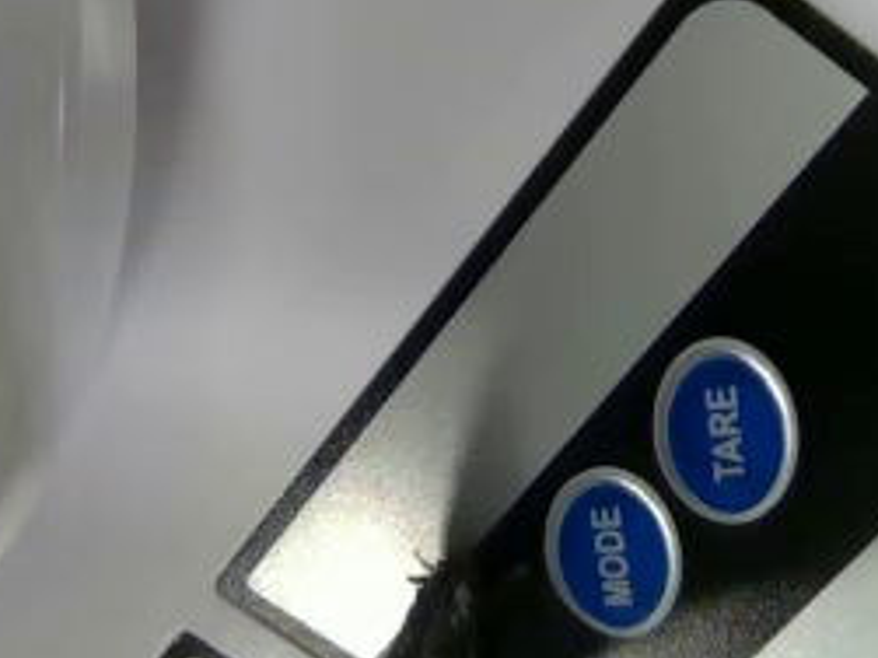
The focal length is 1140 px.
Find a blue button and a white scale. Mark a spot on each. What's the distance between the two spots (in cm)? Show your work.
Blue button: pixel (729, 439), depth ≈ 8.8 cm
White scale: pixel (501, 127), depth ≈ 8.5 cm
Offset across the image ≈ 3.0 cm
Depth offset = 8.8 - 8.5 = 0.3 cm
Straight-line distance = √(offset across the image² + depth offset²) = √(3.0² + 0.3²) = 3.0 cm
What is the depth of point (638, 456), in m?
0.090
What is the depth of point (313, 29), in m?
0.086
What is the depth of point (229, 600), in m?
0.100
